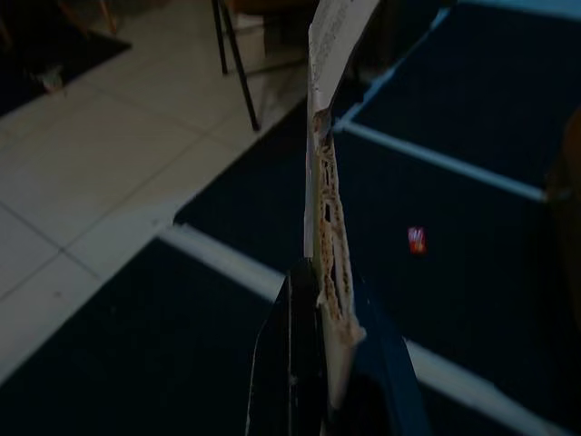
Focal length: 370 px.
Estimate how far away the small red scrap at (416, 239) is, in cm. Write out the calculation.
Physical size ≈ 6.9 cm
Edges: (416, 227), (418, 255)
Size in pixels = sqrt((418 - 416)^2 + (255 - 227)^2) = 28 px
Distance from the camera = focal length * physical size / size in pixels = 370 * 6.9 / 28 = 91.2 cm
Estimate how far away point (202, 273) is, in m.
0.85
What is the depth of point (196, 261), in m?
0.88
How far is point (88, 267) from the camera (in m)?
0.89
